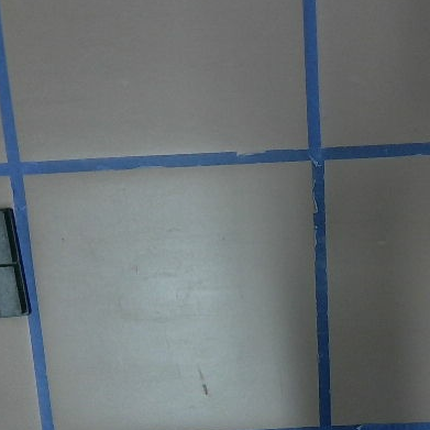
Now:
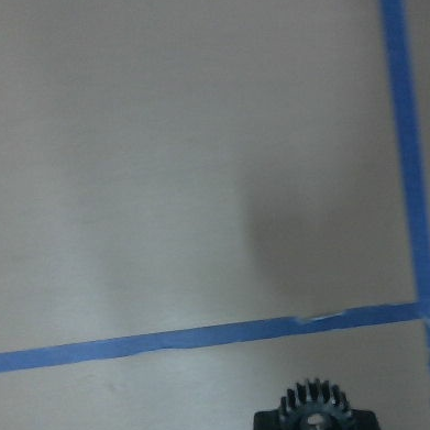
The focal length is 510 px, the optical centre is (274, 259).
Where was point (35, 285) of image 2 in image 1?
[82, 118]
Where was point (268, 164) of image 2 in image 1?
[228, 57]
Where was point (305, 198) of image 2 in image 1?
[248, 79]
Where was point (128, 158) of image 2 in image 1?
[147, 45]
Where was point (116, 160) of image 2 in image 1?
[140, 45]
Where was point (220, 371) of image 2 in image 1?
[189, 185]
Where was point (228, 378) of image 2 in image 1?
[193, 190]
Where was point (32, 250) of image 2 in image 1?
[84, 96]
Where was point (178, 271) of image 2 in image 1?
[170, 117]
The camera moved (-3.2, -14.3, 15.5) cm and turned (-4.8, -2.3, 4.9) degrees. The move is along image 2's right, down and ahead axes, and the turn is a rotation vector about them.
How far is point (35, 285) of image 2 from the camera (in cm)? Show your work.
Match in image 1: (82, 118)
Lens distortion: small
Corrected for the turn = (82, 118) rotated by (4.8, 2.3, -4.9) degrees = (87, 90)
Parallax in y = 90 - 285 = -195 px
Pixels from centre = 90 - 259 = -169 px
Depth = (focal length × move down - pixels from centre × move ahead) / parallax = (510 × (-14.3) - (-169) × 15.5) / (-195) = (-7293 - (-2619.5)) / (-195) = -4673.5 / (-195) = 24.0 cm
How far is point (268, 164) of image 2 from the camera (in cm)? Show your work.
Match in image 1: (228, 57)
Lens distortion: small
Corrected for the turn = (228, 57) rotated by (4.8, 2.3, -4.9) degrees = (228, 11)
Parallax in y = 11 - 164 = -153 px
Pixels from centre = 11 - 259 = -248 px
Depth = (focal length × move down - pixels from centre × move ahead) / parallax = (510 × (-14.3) - (-248) × 15.5) / (-153) = (-7293 - (-3844)) / (-153) = -3449 / (-153) = 22.5 cm
